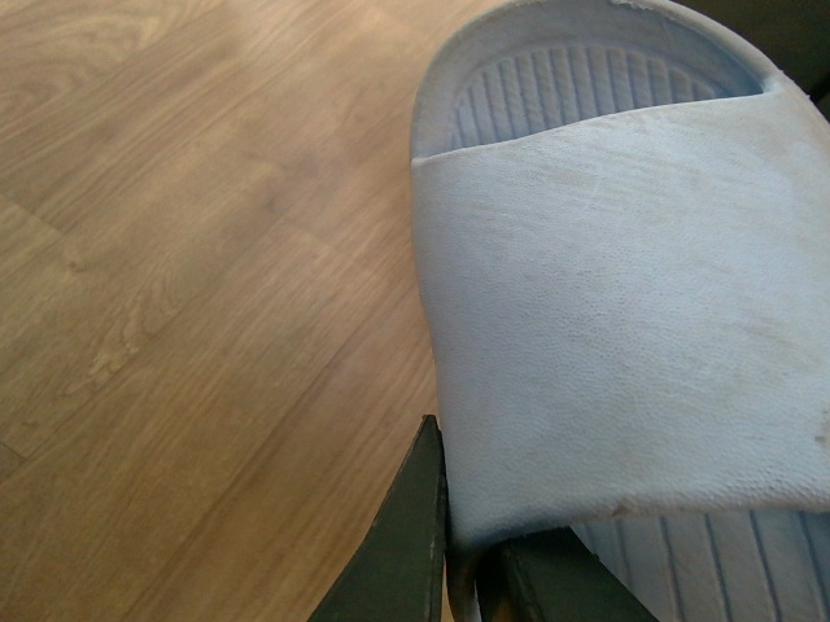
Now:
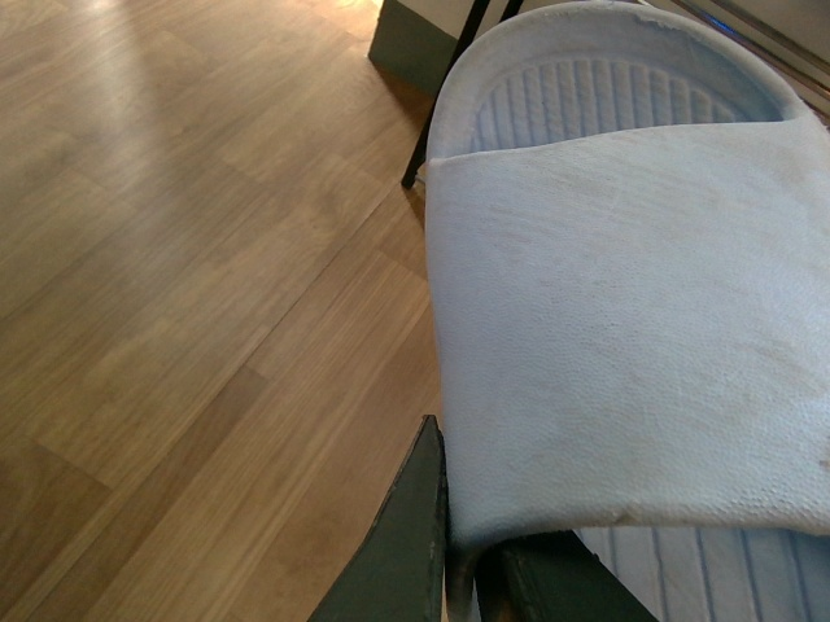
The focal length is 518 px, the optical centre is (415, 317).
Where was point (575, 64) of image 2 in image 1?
moved
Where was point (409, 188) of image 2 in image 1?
hidden
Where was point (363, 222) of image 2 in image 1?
hidden
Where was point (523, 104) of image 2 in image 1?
moved
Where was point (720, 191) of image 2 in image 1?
moved
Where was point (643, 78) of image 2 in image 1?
moved
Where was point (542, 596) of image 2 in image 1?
on the gripper
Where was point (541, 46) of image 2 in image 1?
moved
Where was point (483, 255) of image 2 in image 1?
moved
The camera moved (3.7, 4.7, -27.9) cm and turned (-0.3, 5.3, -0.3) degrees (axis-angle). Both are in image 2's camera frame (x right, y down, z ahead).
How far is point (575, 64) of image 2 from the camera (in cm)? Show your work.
In image 1: it moved, so can't triangulate
Depth ≈ 12.9 cm
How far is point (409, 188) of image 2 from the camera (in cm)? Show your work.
In image 1: hidden, so can't triangulate
Depth ≈ 79.9 cm
